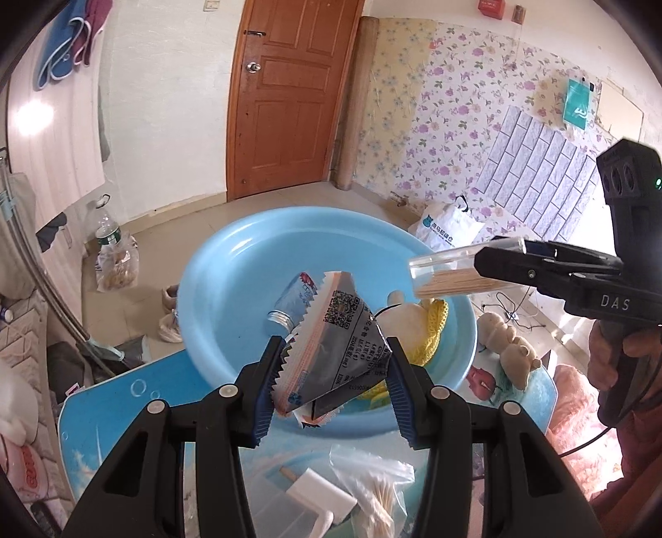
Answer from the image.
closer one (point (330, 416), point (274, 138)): Point (330, 416).
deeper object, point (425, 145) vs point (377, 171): Point (377, 171).
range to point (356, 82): 1.45 m.
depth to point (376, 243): 0.30 m.
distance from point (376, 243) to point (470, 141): 1.39 m.
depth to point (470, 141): 1.18 m.
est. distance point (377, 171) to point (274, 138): 0.78 m.
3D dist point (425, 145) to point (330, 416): 1.70 m.
